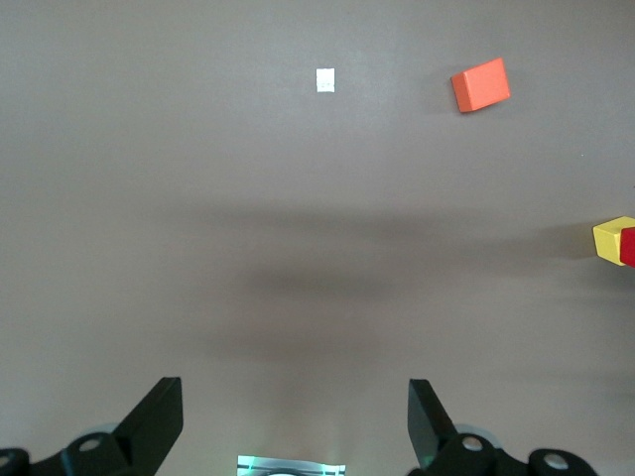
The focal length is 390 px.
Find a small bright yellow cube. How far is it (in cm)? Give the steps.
Position in the image: (607, 233)
Opposite edges: (605, 258), (616, 218)
Apparent span = sqrt((616 - 605)^2 + (258 - 218)^2) = 41 px
Physical span ≈ 6.1 cm
Distance from the camera = focal length * physical span / apparent span = 390 * 6.1 / 41 = 58.0 cm
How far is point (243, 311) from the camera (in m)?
0.61
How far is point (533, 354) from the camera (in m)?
0.63
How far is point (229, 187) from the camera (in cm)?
56.1
